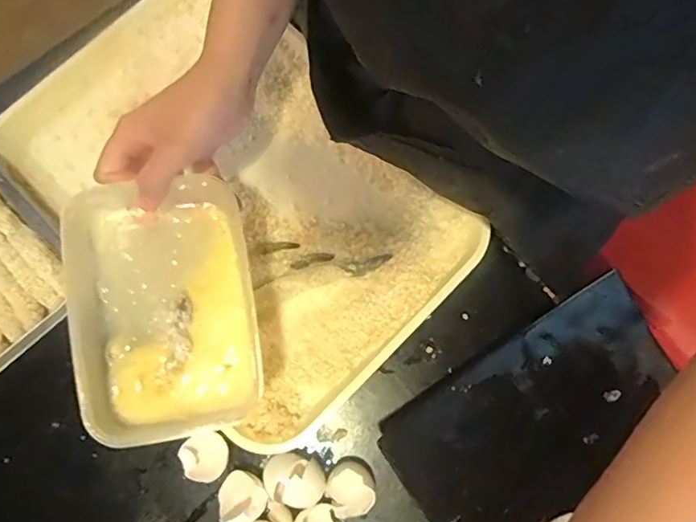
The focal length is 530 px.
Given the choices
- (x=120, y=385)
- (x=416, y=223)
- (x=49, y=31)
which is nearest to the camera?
(x=120, y=385)

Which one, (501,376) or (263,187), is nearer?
(501,376)

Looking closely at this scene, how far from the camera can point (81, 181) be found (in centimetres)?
49.2

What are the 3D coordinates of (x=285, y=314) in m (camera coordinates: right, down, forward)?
(-0.056, 0.048, 0.476)

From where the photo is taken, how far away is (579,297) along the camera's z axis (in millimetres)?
454

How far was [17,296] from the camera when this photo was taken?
461 millimetres

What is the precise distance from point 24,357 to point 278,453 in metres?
0.230

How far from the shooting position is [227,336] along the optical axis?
386 millimetres

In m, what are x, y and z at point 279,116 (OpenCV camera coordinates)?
(-0.067, -0.140, 0.509)

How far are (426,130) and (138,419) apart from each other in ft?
0.925

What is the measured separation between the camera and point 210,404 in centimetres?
37.0

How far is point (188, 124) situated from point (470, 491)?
0.357 metres

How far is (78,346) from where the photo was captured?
1.148ft

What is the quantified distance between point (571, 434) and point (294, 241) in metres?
0.296

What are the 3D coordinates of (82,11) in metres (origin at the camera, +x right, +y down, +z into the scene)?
(-0.834, -0.784, 1.639)

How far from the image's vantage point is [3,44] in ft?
5.042

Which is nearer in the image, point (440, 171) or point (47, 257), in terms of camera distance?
point (440, 171)

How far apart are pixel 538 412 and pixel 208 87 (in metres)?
0.372

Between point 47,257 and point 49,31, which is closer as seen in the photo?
point 47,257

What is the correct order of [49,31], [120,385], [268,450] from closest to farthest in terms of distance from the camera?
[120,385] < [268,450] < [49,31]

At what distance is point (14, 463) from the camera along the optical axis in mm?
453

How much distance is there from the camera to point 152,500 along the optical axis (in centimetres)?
45.2

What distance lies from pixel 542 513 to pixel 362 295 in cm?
23.6
